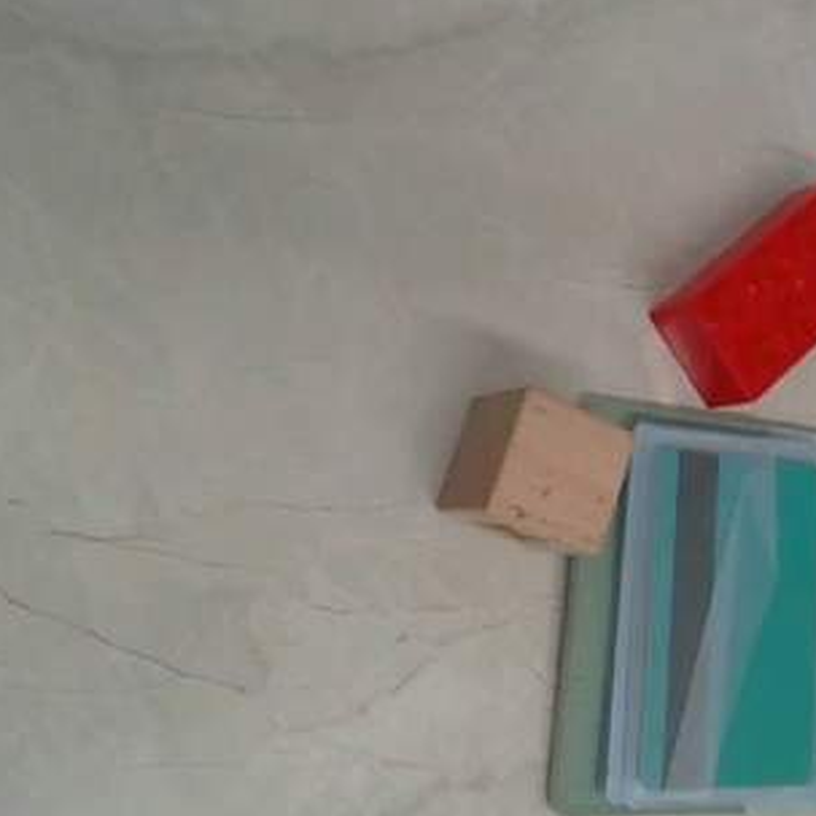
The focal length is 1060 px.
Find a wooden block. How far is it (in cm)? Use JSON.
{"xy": [534, 467], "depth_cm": 23.3}
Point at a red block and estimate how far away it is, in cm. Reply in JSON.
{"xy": [750, 316], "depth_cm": 26.8}
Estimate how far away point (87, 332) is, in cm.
22.6
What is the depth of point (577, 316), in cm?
27.3
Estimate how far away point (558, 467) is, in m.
0.235
